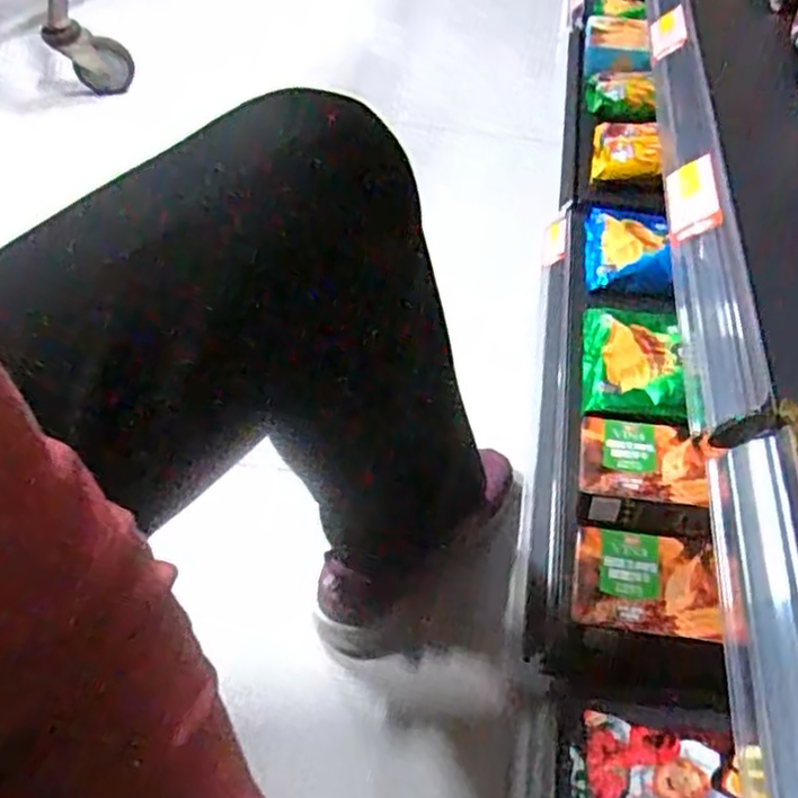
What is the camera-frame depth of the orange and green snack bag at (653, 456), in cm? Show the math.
Opposite edges: (580, 453), (706, 469)
Actual size across the view ≈ 12.2 cm
Size in pixels = √((706 − 580)² + (469 − 453)²) = 127 px
Focal length ≈ 790 px
Depth = focal length × actual size ÷ size in pixels = 790 × 12.2 ÷ 127 = 75.9 cm
